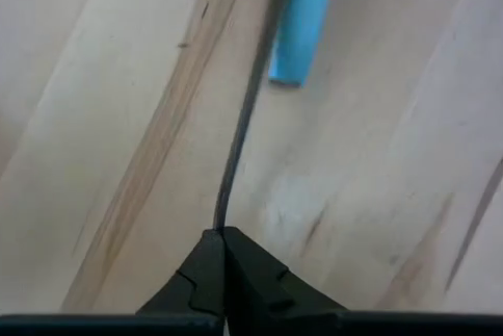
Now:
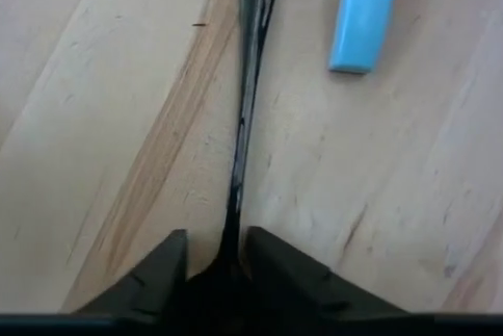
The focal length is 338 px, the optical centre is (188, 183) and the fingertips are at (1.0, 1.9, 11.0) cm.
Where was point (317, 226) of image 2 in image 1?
[284, 222]
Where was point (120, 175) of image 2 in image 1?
[115, 178]
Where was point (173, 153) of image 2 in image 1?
[161, 159]
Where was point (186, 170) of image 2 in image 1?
[172, 174]
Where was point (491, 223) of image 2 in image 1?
[431, 219]
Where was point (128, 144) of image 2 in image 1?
[121, 151]
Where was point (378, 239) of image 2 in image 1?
[336, 233]
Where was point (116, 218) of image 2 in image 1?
[113, 217]
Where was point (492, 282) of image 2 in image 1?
[429, 268]
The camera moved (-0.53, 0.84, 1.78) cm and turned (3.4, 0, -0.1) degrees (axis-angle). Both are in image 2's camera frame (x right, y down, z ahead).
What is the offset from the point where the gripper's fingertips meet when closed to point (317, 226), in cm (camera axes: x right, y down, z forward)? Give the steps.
Match in image 1: (284, 222)
Lens distortion: small
Corrected for the turn = (284, 222) rotated by (-3.4, 0, 0.1) degrees = (285, 243)
Shift in x = 285 − 317 = -32 px
Pixels from centre = 285 − 188 = 97 px
Depth = (focal length × move right − pixels from centre × move ahead) ÷ shift = (338 × (-0.53) − 97 × 1.78) ÷ (-32) = (-179.14 − 172.66) ÷ (-32) = -351.8 ÷ (-32) = 11.0 cm
Right of the camera = (x − centre x) × depth ÷ focal length = (317 − 188) × 11.0 ÷ 338 = 4.2 cm
Down from the camera = (y − centre y) × depth ÷ focal length = (226 − 183) × 11.0 ÷ 338 = 1.4 cm
Offset = (right, down, depth) − fingertips = (4.2, 1.4, 11.0) − (1.0, 1.9, 11.0) = (3.2, -0.5, 0.0) cm
Between the fingers? maybe
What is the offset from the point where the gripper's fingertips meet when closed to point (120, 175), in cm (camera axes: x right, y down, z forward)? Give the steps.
Match in image 1: (115, 178)
Lens distortion: small
Corrected for the turn = (115, 178) rotated by (-3.4, 0, 0.1) degrees = (115, 198)
Shift in y = 198 − 175 = 23 px
Pixels from centre = 198 − 183 = 15 px
Depth = (focal length × move down − pixels from centre × move ahead) ÷ shift = (338 × 0.84 − 15 × 1.78) ÷ 23 = (283.92 − 26.7) ÷ 23 = 257.22 ÷ 23 = 11.2 cm
Right of the camera = (x − centre x) × depth ÷ focal length = (120 − 188) × 11.2 ÷ 338 = -2.3 cm
Down from the camera = (y − centre y) × depth ÷ focal length = (175 − 183) × 11.2 ÷ 338 = -0.3 cm
Offset = (right, down, depth) − fingertips = (-2.3, -0.3, 11.2) − (1.0, 1.9, 11.0) = (-3.3, -2.2, 0.2) cm
Between the fingers? no
